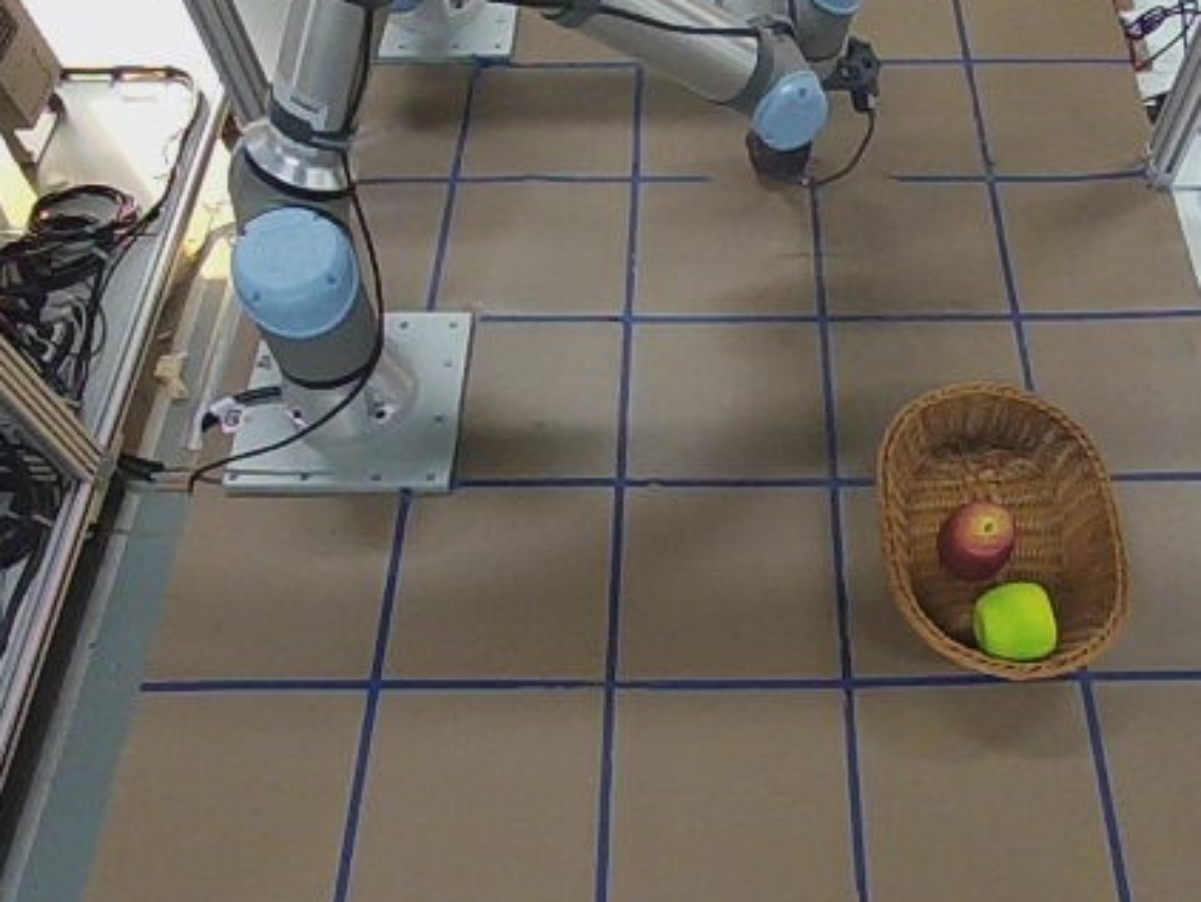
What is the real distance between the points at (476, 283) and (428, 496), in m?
0.318
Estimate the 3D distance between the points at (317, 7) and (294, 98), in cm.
9.8
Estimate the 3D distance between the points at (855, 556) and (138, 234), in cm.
193.2
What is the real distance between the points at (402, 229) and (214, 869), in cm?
82.2
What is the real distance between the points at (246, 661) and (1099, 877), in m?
0.865
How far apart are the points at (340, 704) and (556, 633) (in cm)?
22.5
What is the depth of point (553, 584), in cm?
112.1
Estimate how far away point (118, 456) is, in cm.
203.2
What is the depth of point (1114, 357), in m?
1.264
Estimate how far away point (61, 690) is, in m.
1.918
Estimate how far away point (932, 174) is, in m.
1.431
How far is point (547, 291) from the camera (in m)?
1.329
